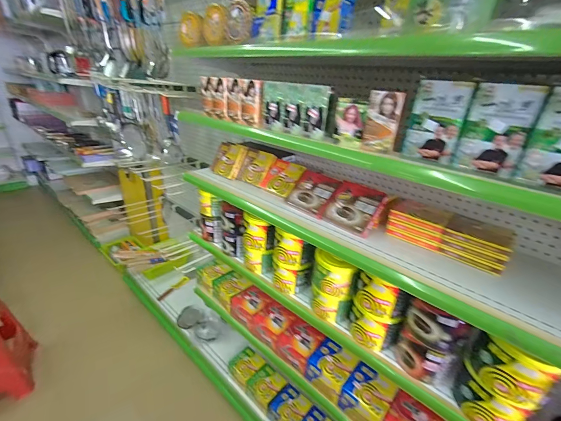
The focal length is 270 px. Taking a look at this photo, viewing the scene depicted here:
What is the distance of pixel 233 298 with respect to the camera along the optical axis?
1274 mm

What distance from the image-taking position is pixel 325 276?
0.796 m

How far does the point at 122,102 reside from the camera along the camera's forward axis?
172.6 cm

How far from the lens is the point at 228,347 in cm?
161.4

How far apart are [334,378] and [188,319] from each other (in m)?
1.155

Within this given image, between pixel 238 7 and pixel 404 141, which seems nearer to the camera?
pixel 404 141

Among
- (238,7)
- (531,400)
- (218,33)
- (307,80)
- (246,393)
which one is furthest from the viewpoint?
(246,393)

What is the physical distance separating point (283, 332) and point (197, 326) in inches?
34.28

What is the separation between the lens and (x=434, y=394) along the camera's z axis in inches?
26.85

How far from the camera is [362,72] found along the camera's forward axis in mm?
901

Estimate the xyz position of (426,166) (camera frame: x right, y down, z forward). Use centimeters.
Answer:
(30.3, -9.2, 56.1)

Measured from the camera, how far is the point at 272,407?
127.1 cm

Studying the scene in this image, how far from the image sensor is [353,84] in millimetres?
950

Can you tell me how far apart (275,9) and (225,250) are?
85.5 cm

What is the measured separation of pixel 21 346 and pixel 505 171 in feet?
7.774

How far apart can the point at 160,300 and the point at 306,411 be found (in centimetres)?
129.1

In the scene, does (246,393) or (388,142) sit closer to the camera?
(388,142)

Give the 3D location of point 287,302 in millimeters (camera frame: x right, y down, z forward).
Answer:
(26, 325, 950)

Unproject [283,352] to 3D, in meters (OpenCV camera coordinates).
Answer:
(0.012, 0.550, 1.046)

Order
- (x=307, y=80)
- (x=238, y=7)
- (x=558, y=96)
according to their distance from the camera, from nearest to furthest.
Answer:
(x=558, y=96)
(x=238, y=7)
(x=307, y=80)

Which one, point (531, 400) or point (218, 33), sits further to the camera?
point (218, 33)

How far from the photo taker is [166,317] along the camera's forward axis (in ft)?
5.981

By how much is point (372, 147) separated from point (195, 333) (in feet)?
5.224
